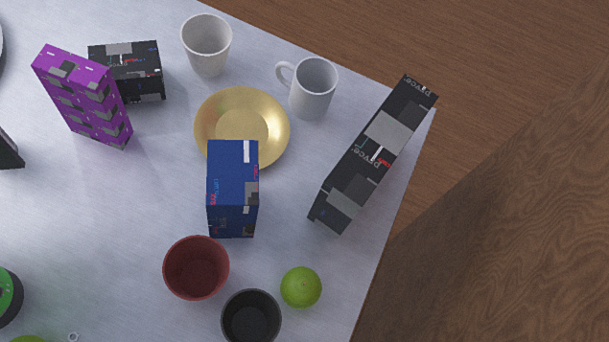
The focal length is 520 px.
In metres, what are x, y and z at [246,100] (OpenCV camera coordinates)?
(-0.097, -0.119, 0.868)

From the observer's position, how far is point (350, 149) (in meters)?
0.685

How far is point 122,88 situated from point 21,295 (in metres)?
0.327

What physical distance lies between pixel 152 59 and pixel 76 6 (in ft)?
0.742

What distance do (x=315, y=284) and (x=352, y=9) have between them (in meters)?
1.457

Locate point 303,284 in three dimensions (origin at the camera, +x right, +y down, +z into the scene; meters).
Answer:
(-0.001, 0.156, 0.715)

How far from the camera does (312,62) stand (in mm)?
835

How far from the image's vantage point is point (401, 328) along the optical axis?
3.507 ft

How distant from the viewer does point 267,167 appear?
2.754 ft

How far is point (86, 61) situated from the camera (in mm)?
657

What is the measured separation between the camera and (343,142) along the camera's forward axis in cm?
87.5

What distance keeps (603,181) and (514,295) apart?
179 mm

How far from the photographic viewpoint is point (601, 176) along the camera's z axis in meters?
0.564

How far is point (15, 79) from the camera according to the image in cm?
83.6
